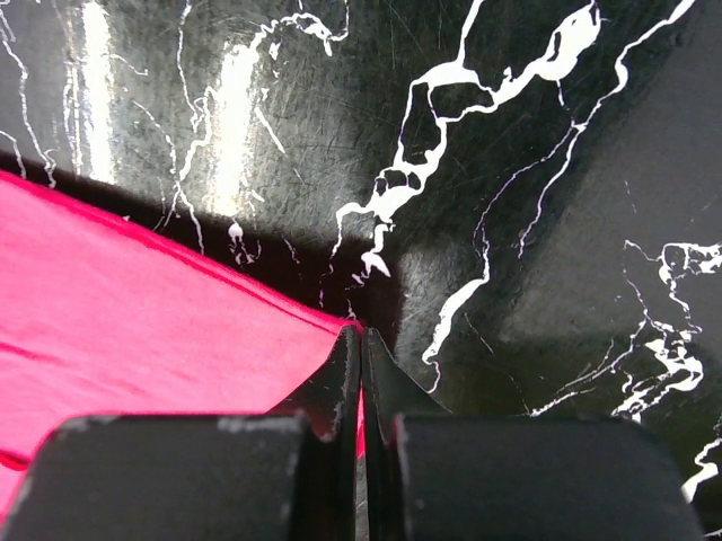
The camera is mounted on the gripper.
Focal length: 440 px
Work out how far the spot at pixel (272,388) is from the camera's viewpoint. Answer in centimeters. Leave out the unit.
21.7
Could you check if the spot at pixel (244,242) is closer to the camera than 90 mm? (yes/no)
no
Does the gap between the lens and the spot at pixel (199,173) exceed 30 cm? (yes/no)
no
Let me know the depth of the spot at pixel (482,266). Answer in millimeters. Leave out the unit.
167
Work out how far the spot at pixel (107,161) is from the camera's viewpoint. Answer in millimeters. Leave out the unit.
170
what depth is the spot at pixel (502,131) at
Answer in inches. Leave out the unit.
5.6
